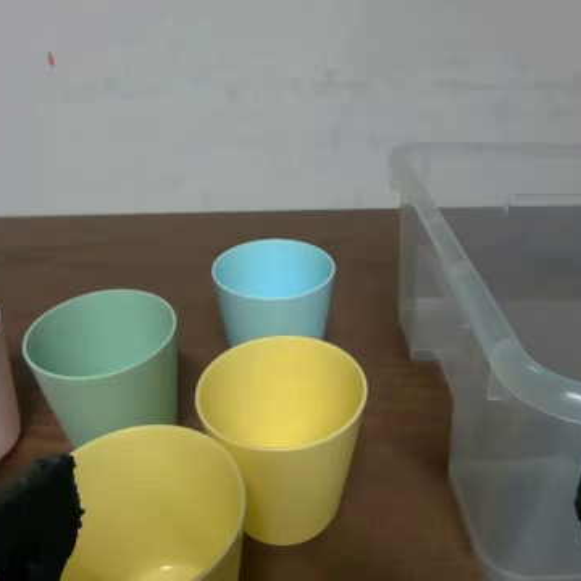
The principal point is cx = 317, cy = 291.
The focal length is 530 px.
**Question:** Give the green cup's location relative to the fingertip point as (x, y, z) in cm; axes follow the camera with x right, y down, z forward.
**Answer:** -12.9, 0.3, 21.8

